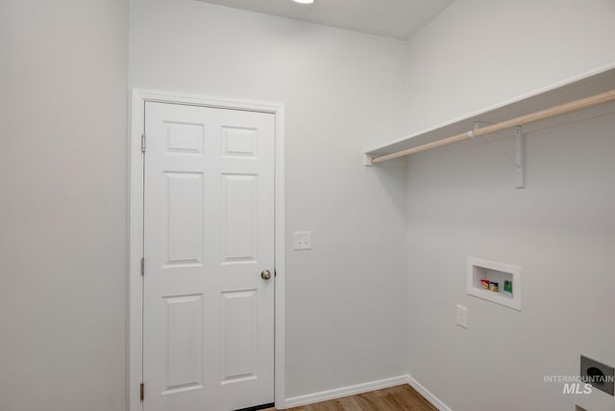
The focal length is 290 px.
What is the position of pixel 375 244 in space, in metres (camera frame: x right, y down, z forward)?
(0.52, 0.30, 2.24)

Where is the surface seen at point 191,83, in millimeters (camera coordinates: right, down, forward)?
(-740, -780, 1855)

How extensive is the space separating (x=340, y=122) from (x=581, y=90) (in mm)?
1355

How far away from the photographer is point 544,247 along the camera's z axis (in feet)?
4.49

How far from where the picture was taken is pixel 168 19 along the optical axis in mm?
1814

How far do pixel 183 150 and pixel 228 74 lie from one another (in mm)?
589

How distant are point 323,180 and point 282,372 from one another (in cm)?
136

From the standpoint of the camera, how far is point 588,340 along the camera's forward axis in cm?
121

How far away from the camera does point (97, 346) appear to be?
4.27 ft

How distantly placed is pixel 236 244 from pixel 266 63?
126 cm

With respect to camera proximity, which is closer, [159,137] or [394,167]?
[159,137]

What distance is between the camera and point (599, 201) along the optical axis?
1.17 metres

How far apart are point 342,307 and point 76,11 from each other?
84.7 inches

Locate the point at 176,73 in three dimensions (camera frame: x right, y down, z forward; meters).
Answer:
(-0.83, -0.83, 1.83)

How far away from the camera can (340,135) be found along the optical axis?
217 centimetres

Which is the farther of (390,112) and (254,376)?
(390,112)

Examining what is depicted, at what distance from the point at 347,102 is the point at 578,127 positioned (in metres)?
1.35

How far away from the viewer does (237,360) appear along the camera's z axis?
1931 mm

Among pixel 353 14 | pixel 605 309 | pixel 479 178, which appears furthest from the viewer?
pixel 353 14

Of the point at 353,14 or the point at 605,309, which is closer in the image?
the point at 605,309

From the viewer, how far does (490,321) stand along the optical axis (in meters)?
1.63

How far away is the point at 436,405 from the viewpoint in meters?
1.99

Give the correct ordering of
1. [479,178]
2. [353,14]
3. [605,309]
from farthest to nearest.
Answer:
[353,14]
[479,178]
[605,309]
